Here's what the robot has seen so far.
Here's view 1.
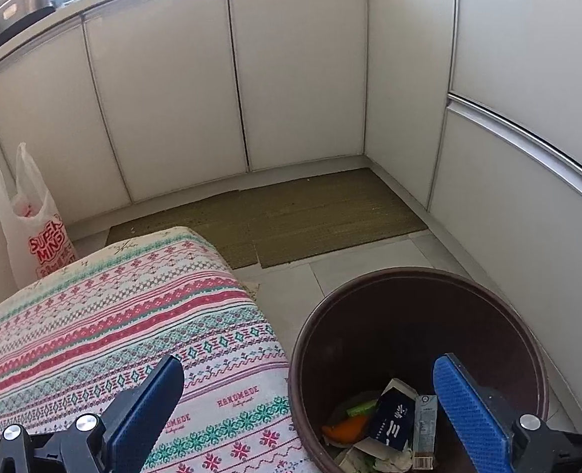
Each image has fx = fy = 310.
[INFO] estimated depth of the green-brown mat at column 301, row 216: 0.914 metres.
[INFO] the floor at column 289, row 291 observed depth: 0.705 metres.
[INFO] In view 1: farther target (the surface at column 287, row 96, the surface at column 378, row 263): The surface at column 287, row 96.
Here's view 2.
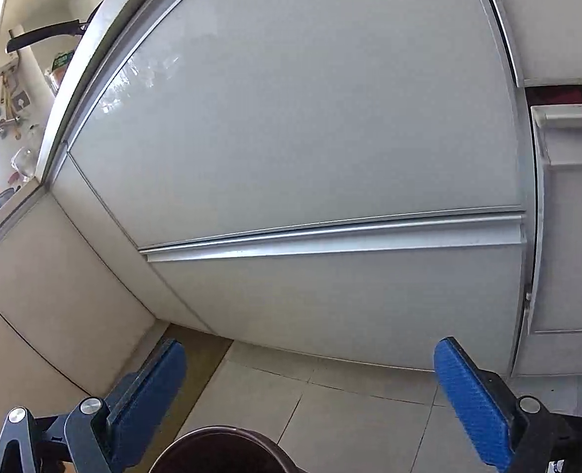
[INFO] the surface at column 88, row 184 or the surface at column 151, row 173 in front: The surface at column 151, row 173.
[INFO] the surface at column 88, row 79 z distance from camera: 0.336 metres.
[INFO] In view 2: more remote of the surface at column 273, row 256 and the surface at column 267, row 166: The surface at column 273, row 256.
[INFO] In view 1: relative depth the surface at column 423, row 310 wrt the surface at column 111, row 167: -0.481 metres.
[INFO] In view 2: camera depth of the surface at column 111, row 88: 0.338 metres.
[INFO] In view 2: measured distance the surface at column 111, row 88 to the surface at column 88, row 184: 0.324 metres.
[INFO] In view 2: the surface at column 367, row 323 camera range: 0.435 metres.
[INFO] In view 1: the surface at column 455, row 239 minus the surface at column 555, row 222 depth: 0.320 metres.
